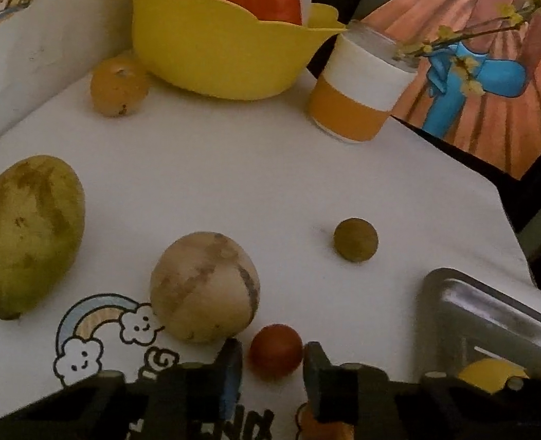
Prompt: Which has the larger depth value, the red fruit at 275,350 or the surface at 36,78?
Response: the surface at 36,78

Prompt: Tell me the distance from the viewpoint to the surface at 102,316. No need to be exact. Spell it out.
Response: sixteen centimetres

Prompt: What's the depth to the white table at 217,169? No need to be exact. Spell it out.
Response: twenty-six centimetres

